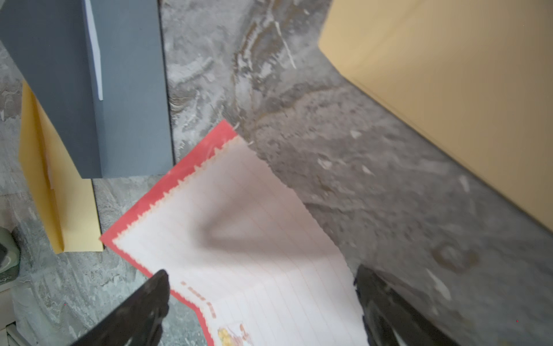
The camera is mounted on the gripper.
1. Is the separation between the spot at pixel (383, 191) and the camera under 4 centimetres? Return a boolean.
False
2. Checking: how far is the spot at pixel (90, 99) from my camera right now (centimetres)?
Roughly 19.3 centimetres.
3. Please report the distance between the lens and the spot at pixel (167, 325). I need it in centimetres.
Roughly 17.1 centimetres.
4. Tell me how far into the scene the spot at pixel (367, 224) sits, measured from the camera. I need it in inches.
Roughly 3.7 inches.
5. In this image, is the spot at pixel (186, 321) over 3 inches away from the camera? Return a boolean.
True
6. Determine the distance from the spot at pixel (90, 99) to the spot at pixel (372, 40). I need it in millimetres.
Roughly 247 millimetres.
